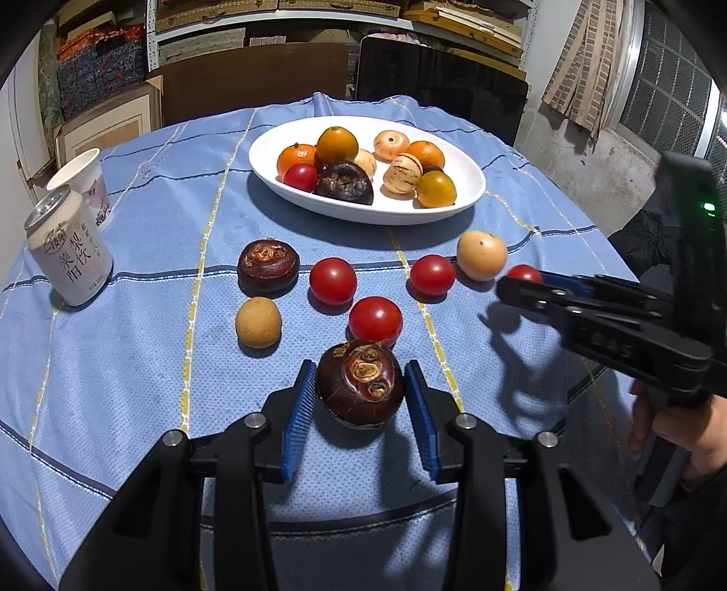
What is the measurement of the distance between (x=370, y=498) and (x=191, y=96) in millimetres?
1393

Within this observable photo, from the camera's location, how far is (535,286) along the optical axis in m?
0.141

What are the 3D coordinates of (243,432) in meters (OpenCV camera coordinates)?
(-0.033, 0.038, 0.069)

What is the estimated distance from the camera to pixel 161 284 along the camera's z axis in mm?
177

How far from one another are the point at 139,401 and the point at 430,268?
0.211 m

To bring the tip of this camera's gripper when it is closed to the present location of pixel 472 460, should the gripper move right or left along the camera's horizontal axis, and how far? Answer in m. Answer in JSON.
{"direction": "right", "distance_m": 0.029}

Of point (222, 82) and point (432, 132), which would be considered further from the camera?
point (222, 82)

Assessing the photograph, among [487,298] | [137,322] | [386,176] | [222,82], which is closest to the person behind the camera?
[137,322]

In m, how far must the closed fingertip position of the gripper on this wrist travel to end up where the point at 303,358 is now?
0.044

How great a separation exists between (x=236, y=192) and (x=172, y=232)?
0.080 m

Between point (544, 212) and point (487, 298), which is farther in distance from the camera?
point (544, 212)

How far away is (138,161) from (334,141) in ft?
1.188

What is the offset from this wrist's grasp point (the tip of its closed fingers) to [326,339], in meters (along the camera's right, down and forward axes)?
(-0.020, -0.011, 0.037)

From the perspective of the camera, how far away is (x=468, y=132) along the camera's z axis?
47.2 cm

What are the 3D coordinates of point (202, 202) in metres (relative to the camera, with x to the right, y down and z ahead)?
(-0.159, -0.099, 0.241)

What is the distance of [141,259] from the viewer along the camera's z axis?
0.188 metres

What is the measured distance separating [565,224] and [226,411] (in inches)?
17.21

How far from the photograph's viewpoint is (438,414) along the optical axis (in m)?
0.080

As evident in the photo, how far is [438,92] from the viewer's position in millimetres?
1916

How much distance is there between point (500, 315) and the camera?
0.197 meters

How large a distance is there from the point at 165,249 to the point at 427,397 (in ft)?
0.765

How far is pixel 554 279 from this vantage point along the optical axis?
0.163 m

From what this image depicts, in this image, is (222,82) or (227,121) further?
(222,82)

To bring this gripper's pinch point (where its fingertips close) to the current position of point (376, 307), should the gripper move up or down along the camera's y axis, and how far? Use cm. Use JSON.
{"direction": "up", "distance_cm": 3.1}

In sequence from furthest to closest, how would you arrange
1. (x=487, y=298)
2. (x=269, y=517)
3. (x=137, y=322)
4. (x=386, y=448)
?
(x=487, y=298), (x=137, y=322), (x=386, y=448), (x=269, y=517)

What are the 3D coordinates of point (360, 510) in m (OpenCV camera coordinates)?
(0.001, 0.105, 0.111)

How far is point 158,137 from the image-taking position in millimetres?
369
